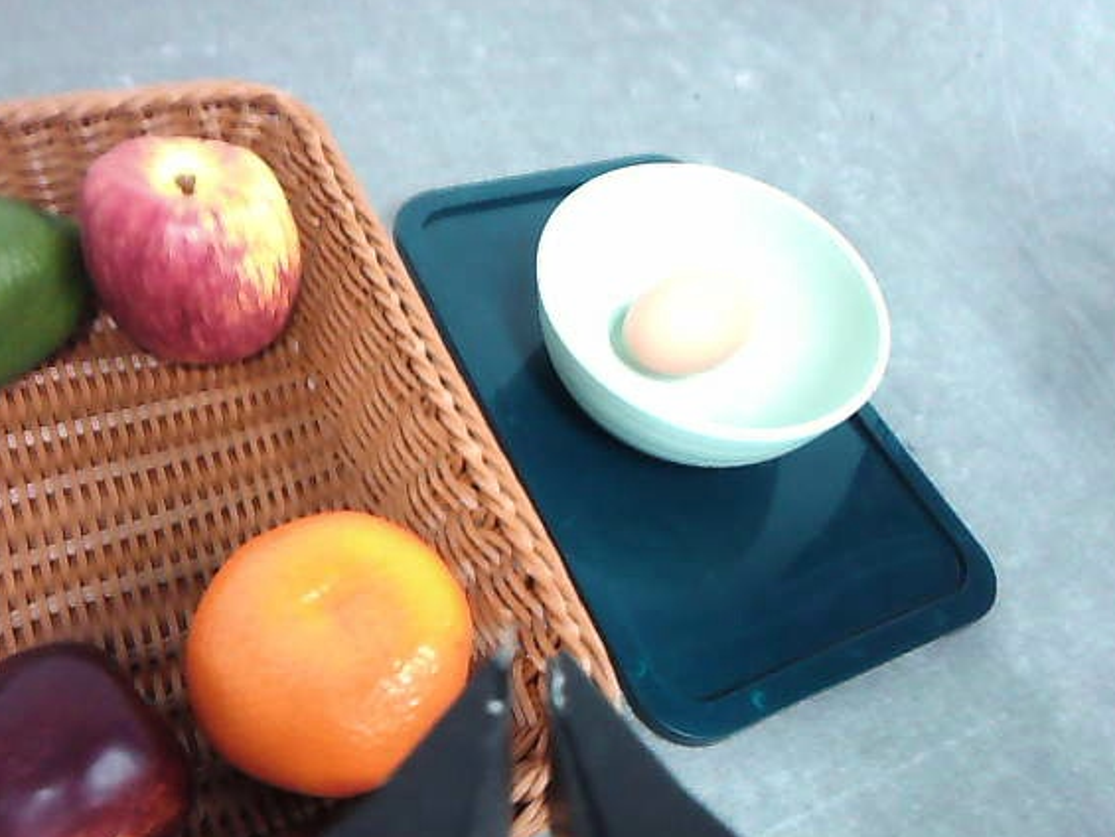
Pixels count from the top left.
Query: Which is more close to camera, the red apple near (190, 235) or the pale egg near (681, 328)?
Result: red apple
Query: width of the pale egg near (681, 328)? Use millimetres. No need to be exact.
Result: 55
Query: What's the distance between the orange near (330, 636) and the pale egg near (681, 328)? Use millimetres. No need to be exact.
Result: 203
